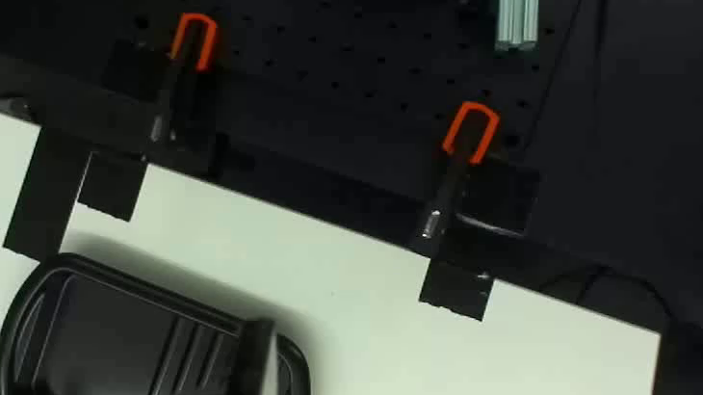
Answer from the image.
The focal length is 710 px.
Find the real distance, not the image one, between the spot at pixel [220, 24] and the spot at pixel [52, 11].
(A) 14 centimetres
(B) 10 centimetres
A
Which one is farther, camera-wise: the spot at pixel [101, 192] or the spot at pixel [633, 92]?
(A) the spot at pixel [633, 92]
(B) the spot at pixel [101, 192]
B
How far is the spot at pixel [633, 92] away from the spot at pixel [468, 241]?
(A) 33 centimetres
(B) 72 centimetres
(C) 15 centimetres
C
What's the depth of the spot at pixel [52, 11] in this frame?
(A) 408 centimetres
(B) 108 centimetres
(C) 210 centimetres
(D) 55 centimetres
D
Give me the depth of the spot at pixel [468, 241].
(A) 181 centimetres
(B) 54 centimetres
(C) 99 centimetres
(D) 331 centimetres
B
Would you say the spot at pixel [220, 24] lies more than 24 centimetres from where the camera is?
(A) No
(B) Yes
B
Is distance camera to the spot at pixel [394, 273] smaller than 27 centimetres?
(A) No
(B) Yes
A
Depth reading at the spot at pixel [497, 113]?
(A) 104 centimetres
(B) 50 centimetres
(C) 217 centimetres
B
